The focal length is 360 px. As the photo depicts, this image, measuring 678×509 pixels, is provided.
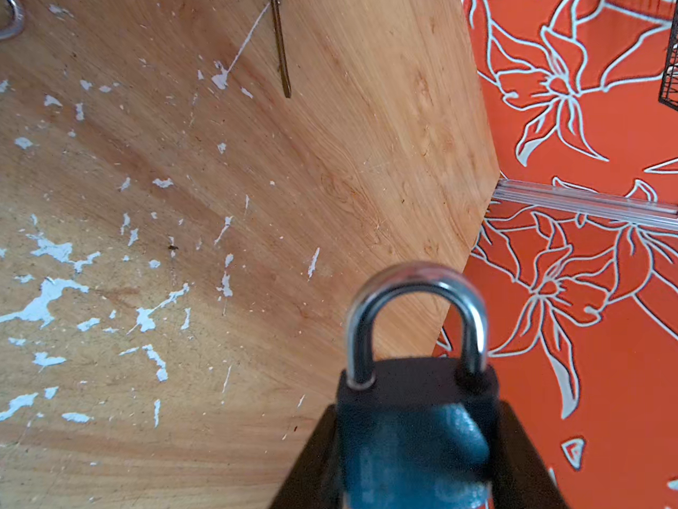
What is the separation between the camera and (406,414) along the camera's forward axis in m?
0.081

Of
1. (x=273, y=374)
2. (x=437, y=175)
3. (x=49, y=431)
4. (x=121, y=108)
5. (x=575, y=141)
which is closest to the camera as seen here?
(x=121, y=108)

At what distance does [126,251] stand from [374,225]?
25.3 cm

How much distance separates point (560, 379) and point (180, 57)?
0.685 metres

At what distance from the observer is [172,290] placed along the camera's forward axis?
0.282 metres

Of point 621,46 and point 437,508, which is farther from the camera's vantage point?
point 621,46

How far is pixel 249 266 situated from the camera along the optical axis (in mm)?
323

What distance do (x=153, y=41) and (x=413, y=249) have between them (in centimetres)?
38.1

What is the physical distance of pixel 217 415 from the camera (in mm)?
338

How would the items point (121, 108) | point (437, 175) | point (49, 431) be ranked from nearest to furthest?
point (121, 108) → point (49, 431) → point (437, 175)

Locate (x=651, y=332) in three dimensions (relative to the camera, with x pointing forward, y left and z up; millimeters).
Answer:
(540, -539, -130)

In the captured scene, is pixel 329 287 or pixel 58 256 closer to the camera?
pixel 58 256

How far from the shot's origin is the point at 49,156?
21.7 centimetres

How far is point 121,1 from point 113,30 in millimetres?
16

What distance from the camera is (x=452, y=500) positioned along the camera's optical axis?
0.085 meters

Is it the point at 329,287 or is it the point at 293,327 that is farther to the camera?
the point at 329,287

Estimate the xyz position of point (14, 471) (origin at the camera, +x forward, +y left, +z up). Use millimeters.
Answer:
(248, 168, -107)

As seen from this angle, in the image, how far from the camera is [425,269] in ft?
0.239

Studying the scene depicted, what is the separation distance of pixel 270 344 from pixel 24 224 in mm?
193

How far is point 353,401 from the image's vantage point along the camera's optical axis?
3.36 inches

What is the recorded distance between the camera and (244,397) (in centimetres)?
35.4

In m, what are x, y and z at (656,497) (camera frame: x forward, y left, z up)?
(0.465, -0.453, -0.328)

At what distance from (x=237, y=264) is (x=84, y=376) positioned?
0.350ft
